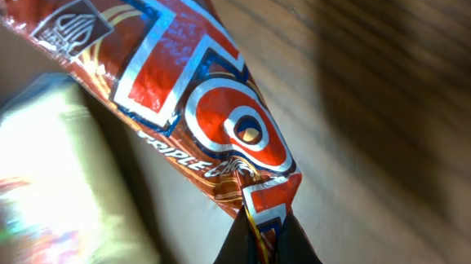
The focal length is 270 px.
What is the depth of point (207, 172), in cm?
7.5
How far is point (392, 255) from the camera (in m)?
0.140
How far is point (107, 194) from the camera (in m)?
0.177
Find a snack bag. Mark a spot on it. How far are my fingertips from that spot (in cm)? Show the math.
Where the fingertips would meet: pixel (258, 230), depth ≈ 9.5 cm
Snack bag: pixel (140, 41), depth ≈ 6.4 cm
Ahead = object depth − fingertip depth = 6.4 − 9.5 = -3.1 cm
Right of the fingertips ≈ -2.8 cm
Down from the fingertips ≈ -5.7 cm
Straight-line distance = √(ahead² + right² + down²) = √((-3.1)² + (-2.8)² + (-5.7)²) = 7.1 cm
